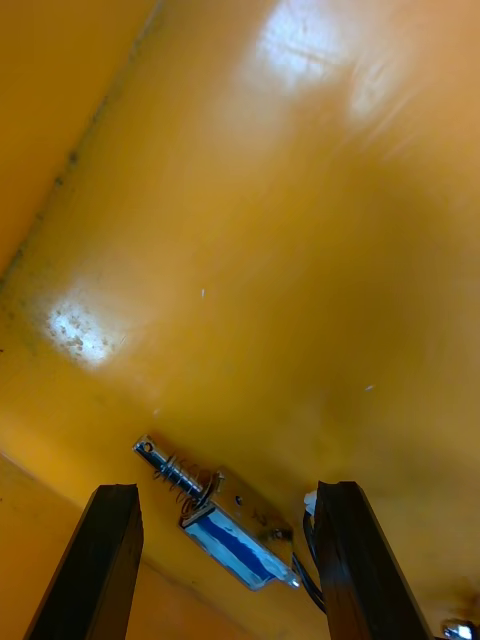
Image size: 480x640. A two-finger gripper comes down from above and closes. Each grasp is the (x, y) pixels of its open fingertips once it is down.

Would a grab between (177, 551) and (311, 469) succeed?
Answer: Yes

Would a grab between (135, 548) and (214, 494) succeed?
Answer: No

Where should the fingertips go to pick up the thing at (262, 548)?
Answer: [[180, 536], [270, 465]]

